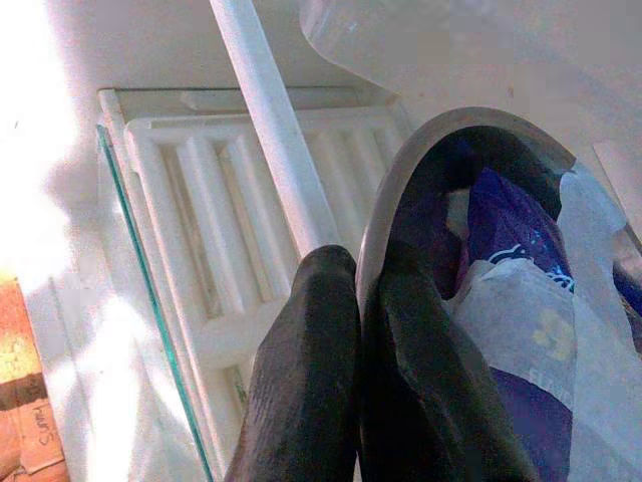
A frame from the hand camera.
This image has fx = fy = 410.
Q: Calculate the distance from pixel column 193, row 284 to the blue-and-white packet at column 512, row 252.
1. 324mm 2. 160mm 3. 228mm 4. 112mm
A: 2. 160mm
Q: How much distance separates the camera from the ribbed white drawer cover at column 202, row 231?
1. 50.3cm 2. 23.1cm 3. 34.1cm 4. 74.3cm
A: 2. 23.1cm
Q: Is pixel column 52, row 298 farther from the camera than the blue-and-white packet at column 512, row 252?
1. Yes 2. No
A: 1. Yes
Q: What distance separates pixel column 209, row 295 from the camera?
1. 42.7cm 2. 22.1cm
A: 2. 22.1cm
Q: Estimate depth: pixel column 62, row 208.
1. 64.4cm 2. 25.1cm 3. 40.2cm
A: 3. 40.2cm
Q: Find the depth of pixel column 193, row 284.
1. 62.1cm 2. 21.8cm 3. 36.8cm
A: 2. 21.8cm
